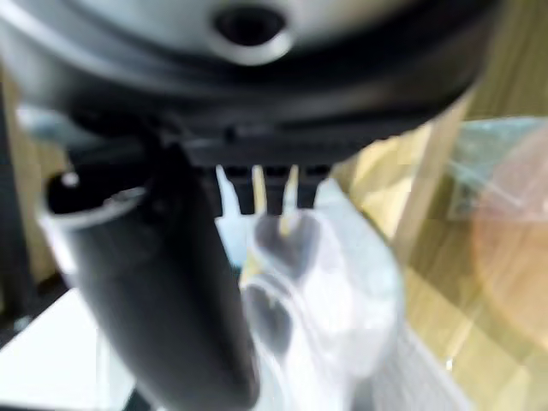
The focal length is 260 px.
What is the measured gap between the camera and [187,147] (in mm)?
66

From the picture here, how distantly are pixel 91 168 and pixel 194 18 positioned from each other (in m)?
0.041

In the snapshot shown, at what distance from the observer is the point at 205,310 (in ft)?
0.238

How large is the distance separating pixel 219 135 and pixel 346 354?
17.1cm

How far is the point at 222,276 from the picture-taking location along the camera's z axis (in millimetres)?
77

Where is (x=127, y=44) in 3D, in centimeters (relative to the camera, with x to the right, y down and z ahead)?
(-2.5, -2.9, 4.5)

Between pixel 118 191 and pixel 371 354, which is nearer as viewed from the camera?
pixel 118 191

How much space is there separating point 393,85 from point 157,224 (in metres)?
0.059

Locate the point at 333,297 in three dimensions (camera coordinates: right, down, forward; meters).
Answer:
(0.045, 0.062, 0.190)

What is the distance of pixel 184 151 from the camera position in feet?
0.221

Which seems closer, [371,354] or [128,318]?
[128,318]

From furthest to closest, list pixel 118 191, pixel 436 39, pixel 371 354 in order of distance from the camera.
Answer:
pixel 371 354 → pixel 118 191 → pixel 436 39

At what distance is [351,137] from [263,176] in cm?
5.6

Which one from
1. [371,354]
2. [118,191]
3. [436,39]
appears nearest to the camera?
[436,39]

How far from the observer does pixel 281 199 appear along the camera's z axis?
13.0 cm

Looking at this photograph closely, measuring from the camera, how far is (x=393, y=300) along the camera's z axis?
15.5cm

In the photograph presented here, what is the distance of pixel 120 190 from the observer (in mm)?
65

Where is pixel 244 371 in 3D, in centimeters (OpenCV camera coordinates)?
(-0.9, 5.3, 8.7)

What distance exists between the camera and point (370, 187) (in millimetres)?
188

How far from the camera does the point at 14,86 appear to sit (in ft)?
1.246

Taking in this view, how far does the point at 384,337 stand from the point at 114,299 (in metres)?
0.149

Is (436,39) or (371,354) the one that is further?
(371,354)

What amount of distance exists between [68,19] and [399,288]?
178mm
